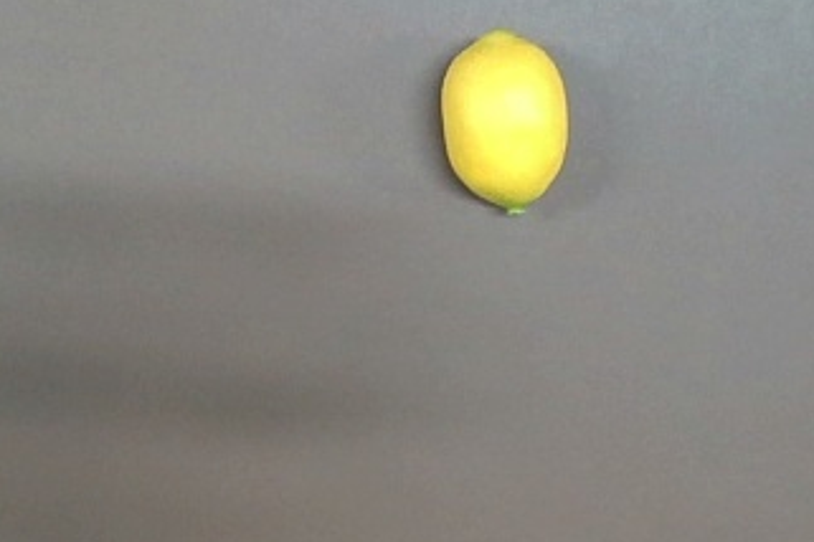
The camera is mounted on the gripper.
Prompt: What's the actual width across the lemon at column 505, row 120 in cm?
Response: 6.3 centimetres

Prompt: How long is it, the lemon at column 505, row 120 in cm?
Response: 8.9 centimetres

